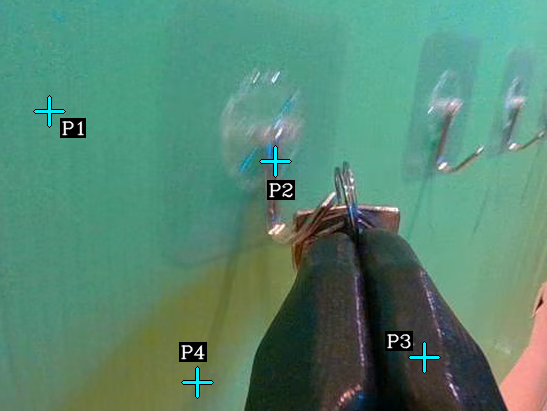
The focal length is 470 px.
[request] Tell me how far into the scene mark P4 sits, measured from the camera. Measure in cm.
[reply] Around 11.9 centimeters.
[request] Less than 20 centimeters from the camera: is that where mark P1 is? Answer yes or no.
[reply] Yes.
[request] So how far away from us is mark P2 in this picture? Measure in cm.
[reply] Around 11.2 centimeters.
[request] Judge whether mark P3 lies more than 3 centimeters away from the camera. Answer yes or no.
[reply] Yes.
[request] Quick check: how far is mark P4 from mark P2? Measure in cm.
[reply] Around 5.9 centimeters.
